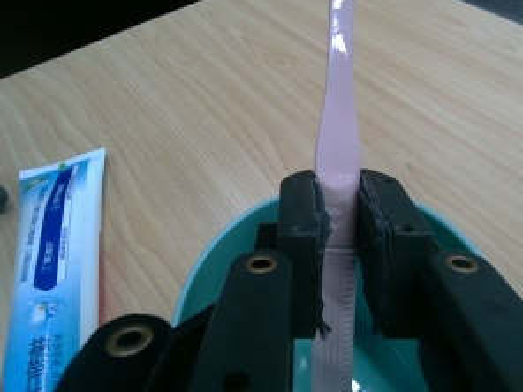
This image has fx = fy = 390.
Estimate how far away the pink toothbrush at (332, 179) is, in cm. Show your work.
Actual span ≈ 1.0 cm
Edges: (316, 179), (359, 180)
Span in the image = √((359 - 316)² + (180 - 179)²) = 43 px
Distance = focal length · actual span / span in the image = 390 · 1.0 / 43 = 9.1 cm
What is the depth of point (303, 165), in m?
0.264
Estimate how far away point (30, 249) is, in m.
0.203
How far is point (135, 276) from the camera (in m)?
0.219
